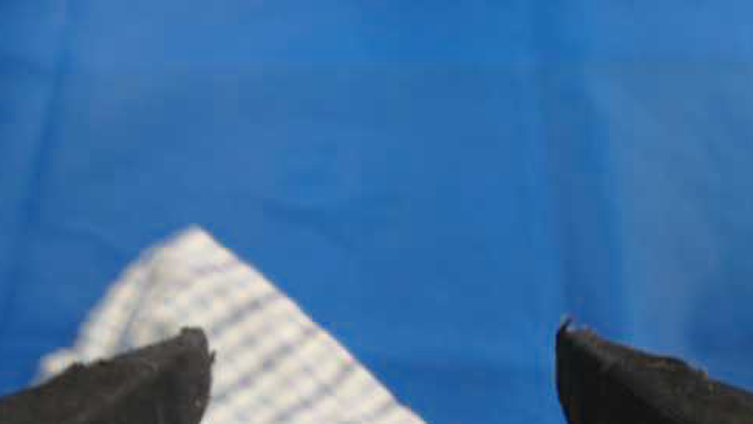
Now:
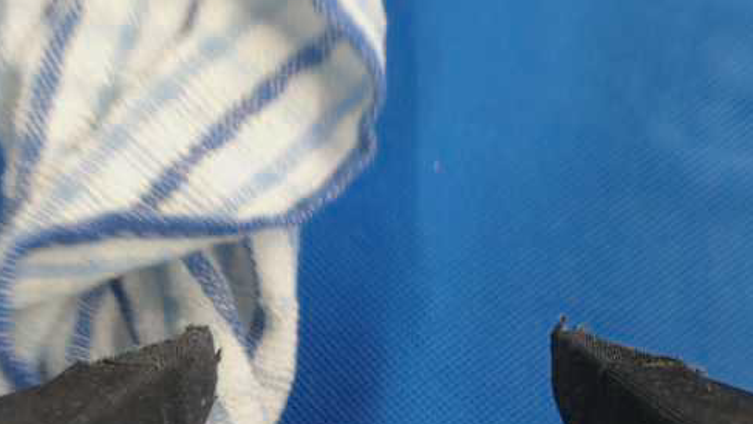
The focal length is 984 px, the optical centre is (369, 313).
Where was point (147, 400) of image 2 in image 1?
on the gripper
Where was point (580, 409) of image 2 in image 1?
on the gripper
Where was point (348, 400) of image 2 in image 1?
out of view
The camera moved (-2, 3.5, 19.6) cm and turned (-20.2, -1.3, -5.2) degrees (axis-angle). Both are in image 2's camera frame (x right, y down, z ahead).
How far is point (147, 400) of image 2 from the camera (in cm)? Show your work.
Match in image 1: it moves with the camera, so can't triangulate
Estimated depth: about 13.3 cm
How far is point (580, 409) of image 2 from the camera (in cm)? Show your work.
Match in image 1: it moves with the camera, so can't triangulate
Estimated depth: about 14.7 cm
